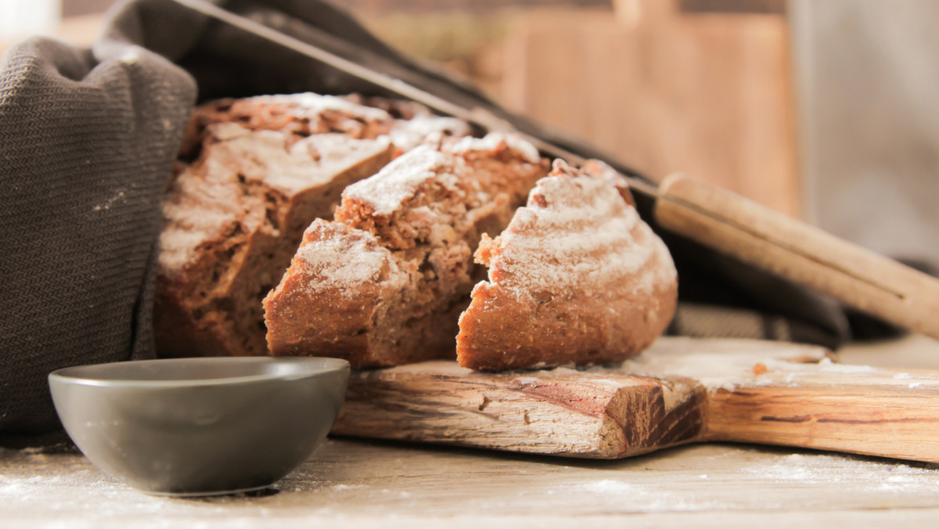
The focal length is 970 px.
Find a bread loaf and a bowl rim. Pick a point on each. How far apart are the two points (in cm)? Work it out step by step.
Bread loaf: at (261, 204), depth ~ 49.9 cm
Bowl rim: at (196, 382), depth ~ 36.0 cm
Gap across the image ~ 7.4 cm
Depth gap = 49.9 - 36.0 = 13.9 cm
Straight-line distance = sqrt(gap across the image**2 + depth gap**2) = sqrt(7.4**2 + 13.9**2) = 15.7 cm
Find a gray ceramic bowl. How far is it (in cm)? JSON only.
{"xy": [201, 419], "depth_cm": 36.0}
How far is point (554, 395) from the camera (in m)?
0.43
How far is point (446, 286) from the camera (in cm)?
47.7
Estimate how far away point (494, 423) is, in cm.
43.9
